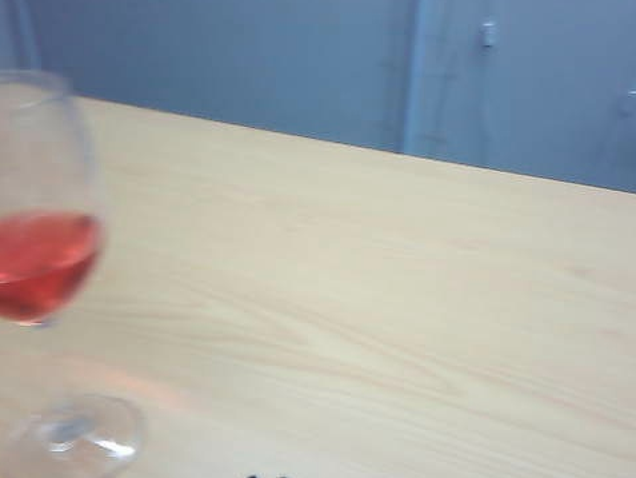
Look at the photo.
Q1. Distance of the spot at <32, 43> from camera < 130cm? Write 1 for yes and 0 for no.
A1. 0

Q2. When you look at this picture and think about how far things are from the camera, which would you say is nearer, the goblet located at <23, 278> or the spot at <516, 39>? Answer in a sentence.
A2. The goblet located at <23, 278> and the spot at <516, 39> differ in depth, and the closer of them is the goblet located at <23, 278>.

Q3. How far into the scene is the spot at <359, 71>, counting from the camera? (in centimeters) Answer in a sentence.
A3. The spot at <359, 71> appears at a camera distance of 187.2cm.

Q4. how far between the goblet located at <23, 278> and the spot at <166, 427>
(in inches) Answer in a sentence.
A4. distance from the goblet located at <23, 278> to the spot at <166, 427> is roughly 5.5in

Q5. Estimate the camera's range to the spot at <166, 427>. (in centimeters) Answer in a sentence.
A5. The spot at <166, 427> lies at roughly 35.2cm from the camera.

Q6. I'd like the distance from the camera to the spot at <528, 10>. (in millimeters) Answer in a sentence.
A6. In this image, the depth of the spot at <528, 10> is roughly 1593mm.

